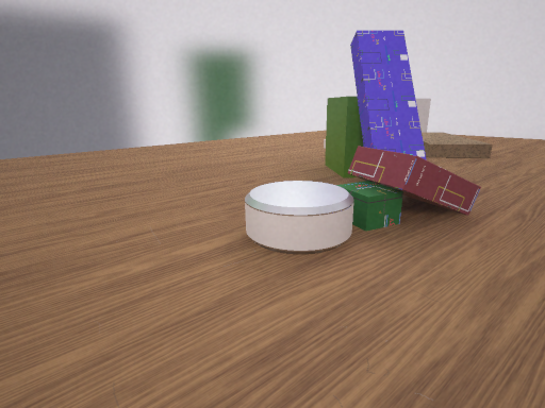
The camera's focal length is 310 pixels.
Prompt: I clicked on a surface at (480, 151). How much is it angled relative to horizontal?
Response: 90°

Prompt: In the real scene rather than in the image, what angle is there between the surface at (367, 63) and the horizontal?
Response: 60°

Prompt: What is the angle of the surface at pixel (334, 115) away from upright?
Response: 0°

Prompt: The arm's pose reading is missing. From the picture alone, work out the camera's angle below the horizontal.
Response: 18°

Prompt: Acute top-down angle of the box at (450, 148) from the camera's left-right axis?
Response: 80°

